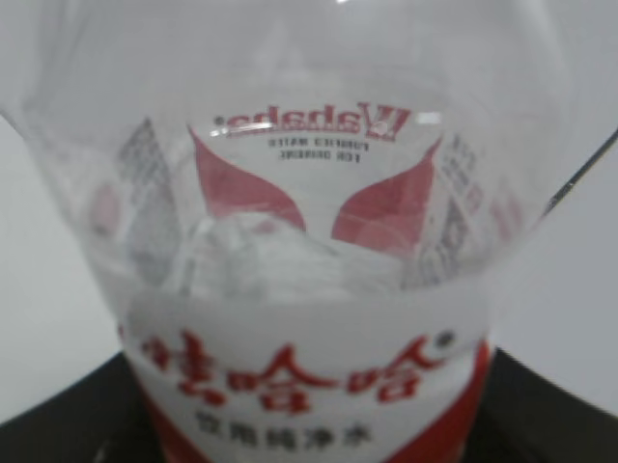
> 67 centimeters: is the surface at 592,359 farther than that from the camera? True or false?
False
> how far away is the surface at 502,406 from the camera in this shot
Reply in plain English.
6.8 centimeters, roughly.
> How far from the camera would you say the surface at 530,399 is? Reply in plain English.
Roughly 7.0 centimeters.
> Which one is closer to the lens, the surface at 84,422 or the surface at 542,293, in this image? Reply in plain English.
The surface at 84,422 is closest.
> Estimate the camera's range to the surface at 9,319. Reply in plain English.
31.3 centimeters, roughly.
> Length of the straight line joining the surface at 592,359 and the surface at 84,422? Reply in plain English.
My estimate is 29.2 centimeters.
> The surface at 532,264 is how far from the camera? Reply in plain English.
Estimated at 28.3 centimeters.
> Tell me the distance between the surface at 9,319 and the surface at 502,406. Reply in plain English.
Straight line: 33.5 centimeters.
